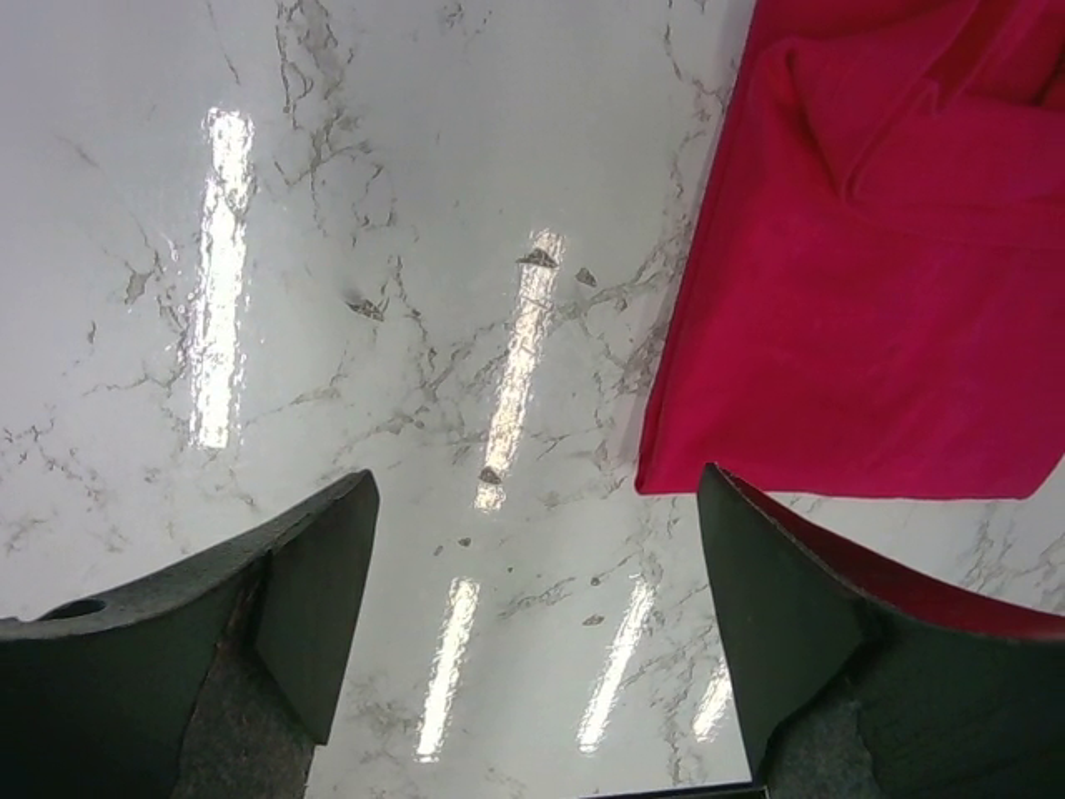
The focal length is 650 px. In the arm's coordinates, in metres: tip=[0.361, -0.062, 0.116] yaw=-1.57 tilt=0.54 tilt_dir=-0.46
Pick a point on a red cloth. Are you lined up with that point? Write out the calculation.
Red cloth: at (867, 340)
Going straight down, the gripper lands at: (464, 345)
Error right in the picture ≈ 0.173 m
Error up in the picture ≈ -0.010 m
Picture right, in the arm's axes = (cos(yaw), sin(yaw)) = (cos(-1.57), sin(-1.57)) = (0.001, -1.000)
Picture up, in the arm's axes = (-sin(yaw), cos(yaw)) = (1.000, 0.001)
Move = error right × picture right + error up × picture up = 0.173 × (0.001, -1.000) + (-0.010) × (1.000, 0.001) = (-0.010, -0.173) m
Goal = tip + move = (0.361, -0.062) + (-0.010, -0.173) = (0.351, -0.235) m
Distance to move = √((-0.010)² + (-0.173)²) = 0.173 m
Lined up (within 0.02 m)? 0.173 ≥ 0.02, so no
